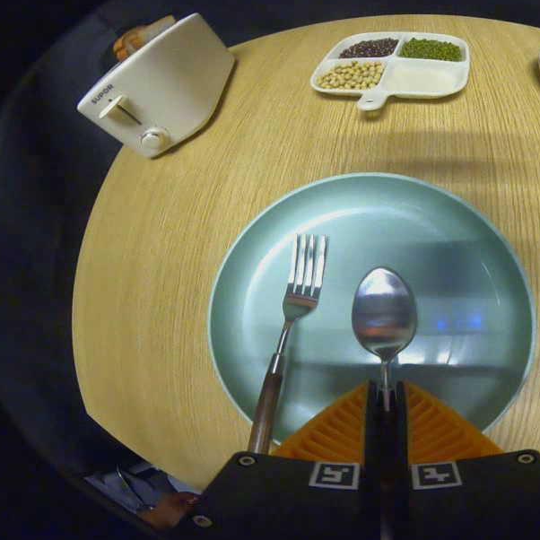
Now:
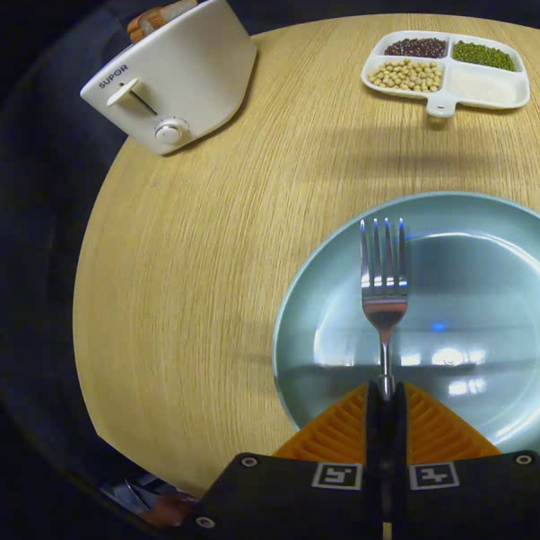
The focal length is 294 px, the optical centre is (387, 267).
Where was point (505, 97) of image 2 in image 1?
[442, 86]
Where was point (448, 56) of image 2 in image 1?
[394, 54]
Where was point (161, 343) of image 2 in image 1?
[140, 317]
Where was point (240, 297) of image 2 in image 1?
[199, 275]
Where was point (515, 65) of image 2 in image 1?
[461, 56]
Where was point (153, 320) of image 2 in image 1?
[135, 298]
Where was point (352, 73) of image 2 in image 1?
[309, 77]
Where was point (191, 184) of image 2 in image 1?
[171, 182]
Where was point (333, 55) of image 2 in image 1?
[297, 61]
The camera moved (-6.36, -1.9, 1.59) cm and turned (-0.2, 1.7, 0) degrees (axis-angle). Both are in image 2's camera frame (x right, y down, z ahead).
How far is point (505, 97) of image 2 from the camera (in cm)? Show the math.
In image 1: (442, 86)
Lens distortion: too large to triangulate
Estimated depth ≈ 21.5 cm
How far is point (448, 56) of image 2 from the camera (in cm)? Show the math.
In image 1: (394, 54)
Lens distortion: too large to triangulate
Estimated depth ≈ 22.8 cm
